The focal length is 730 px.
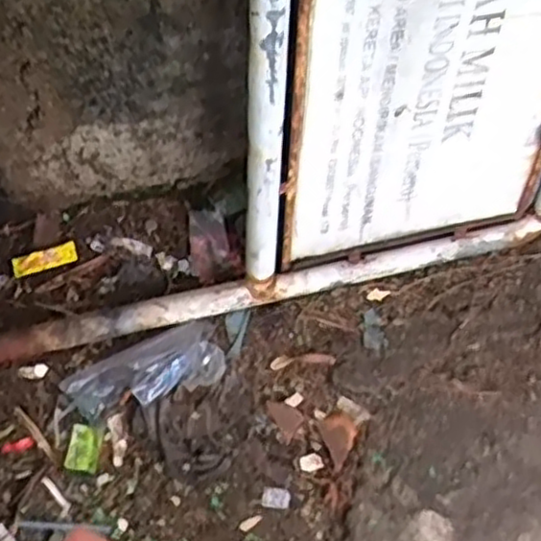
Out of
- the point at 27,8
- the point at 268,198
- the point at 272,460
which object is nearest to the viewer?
the point at 27,8

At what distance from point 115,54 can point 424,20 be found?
481 mm

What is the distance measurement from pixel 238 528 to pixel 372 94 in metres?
0.778

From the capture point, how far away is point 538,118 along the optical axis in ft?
4.327

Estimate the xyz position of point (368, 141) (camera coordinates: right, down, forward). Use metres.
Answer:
(0.167, -0.221, 1.255)

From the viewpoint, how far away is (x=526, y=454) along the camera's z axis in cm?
141.6

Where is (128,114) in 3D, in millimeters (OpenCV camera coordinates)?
(-251, -274, 1267)

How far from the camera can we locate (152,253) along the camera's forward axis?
1.452 metres

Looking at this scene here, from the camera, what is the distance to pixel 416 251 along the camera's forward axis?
58.89 inches

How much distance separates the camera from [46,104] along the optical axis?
1.192 metres

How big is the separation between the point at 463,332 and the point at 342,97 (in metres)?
0.572

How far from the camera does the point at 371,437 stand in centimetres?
138.9

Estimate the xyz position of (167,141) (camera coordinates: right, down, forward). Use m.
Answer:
(-0.194, -0.243, 1.360)

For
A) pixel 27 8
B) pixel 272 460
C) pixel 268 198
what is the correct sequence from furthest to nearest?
1. pixel 272 460
2. pixel 268 198
3. pixel 27 8

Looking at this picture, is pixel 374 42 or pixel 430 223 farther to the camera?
pixel 430 223

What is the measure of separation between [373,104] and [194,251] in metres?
0.482

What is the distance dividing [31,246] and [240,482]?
60.6cm

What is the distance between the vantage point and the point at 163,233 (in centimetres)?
149.2

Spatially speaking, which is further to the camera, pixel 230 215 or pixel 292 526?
pixel 230 215

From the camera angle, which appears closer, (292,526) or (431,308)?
(292,526)

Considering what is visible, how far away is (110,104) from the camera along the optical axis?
4.052 ft

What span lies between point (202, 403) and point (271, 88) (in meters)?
0.625

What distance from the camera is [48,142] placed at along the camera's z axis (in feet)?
4.169
